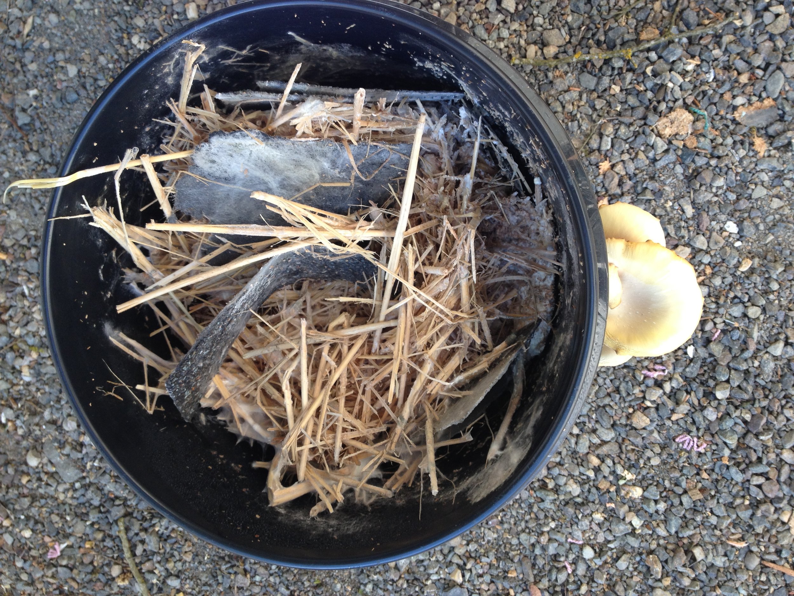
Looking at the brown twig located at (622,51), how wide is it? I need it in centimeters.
0.5 cm

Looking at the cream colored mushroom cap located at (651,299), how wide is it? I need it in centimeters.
5.9 cm

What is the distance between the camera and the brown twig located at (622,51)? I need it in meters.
0.428 m

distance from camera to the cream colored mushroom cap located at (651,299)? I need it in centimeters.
36.3 cm

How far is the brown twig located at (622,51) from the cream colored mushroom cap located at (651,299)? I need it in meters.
0.166 m

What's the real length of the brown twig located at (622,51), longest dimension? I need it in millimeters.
139 mm

